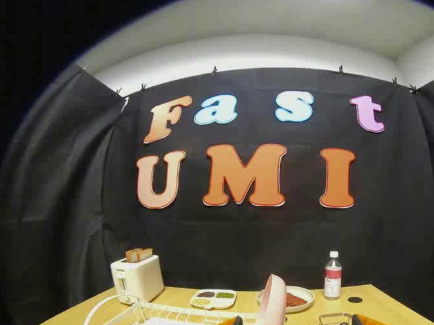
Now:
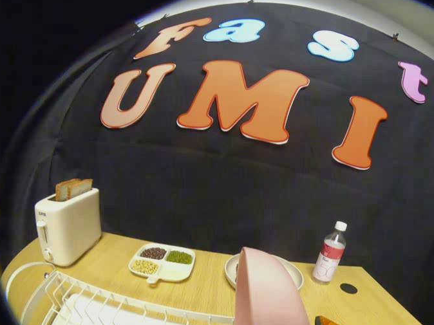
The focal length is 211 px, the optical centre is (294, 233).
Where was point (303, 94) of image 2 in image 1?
[285, 160]
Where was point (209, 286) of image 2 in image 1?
[248, 307]
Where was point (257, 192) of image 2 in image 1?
[273, 242]
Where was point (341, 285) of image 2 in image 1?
[349, 298]
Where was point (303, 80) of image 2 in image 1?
[281, 149]
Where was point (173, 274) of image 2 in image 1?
[222, 304]
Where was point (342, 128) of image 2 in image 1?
[322, 179]
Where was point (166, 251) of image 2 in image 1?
[215, 293]
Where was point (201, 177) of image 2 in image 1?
[230, 238]
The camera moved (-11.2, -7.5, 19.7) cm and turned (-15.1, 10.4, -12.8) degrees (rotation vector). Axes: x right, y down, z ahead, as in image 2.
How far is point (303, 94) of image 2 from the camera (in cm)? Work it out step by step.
Same point in image 1: (285, 160)
Lens distortion: too large to triangulate
Depth ≈ 53.6 cm
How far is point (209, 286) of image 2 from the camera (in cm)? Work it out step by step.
Same point in image 1: (248, 307)
Lens distortion: too large to triangulate
Depth ≈ 43.5 cm
